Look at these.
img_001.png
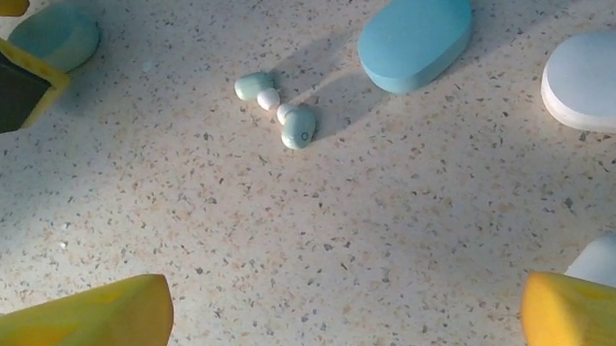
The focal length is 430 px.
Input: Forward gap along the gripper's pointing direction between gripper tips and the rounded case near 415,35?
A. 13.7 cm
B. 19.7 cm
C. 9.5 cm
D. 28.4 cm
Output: A
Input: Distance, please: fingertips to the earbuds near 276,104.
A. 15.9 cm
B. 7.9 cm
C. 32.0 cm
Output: A
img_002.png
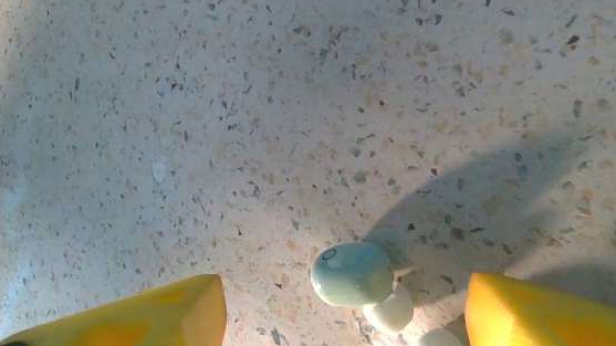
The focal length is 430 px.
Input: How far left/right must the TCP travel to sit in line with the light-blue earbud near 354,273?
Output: right 0.2 cm
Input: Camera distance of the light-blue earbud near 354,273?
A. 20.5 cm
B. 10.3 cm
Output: B
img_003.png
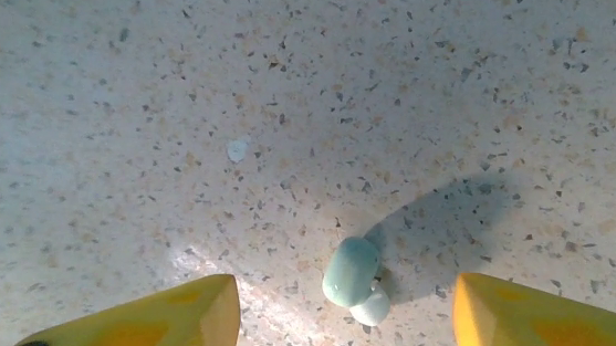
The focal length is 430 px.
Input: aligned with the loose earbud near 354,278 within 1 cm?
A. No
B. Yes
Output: A
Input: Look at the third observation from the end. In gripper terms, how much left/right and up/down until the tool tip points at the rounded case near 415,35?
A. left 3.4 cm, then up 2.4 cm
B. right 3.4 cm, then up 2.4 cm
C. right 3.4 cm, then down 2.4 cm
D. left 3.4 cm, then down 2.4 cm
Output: B
